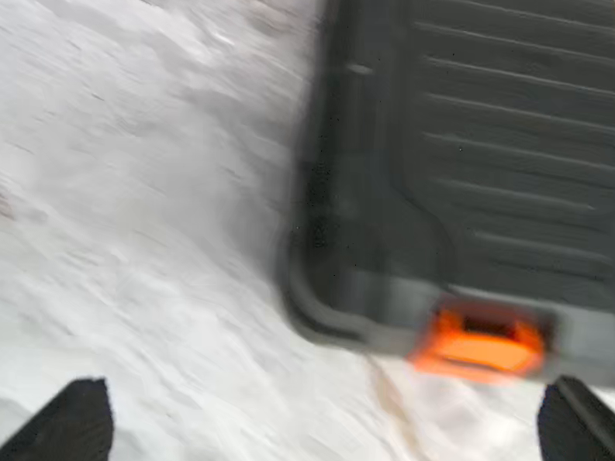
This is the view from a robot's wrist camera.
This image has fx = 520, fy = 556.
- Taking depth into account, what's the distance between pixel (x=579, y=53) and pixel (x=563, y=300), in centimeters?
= 10.4
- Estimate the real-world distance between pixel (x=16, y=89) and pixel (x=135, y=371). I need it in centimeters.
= 15.4
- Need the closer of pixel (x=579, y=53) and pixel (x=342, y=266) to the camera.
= pixel (x=342, y=266)
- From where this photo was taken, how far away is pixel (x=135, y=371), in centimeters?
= 24.1
